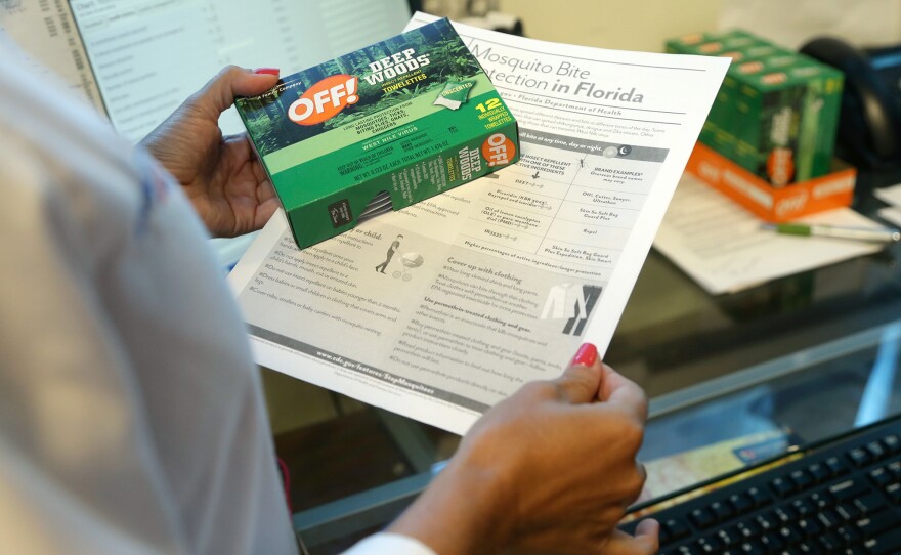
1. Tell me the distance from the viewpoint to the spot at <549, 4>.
40.7 inches.
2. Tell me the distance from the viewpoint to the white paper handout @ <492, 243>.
27.3 inches.
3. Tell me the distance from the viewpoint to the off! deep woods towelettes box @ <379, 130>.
27.7 inches.
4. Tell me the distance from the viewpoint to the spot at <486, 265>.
26.9 inches.
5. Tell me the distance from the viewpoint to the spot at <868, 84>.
40.6 inches.
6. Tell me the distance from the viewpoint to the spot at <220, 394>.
20.1 inches.
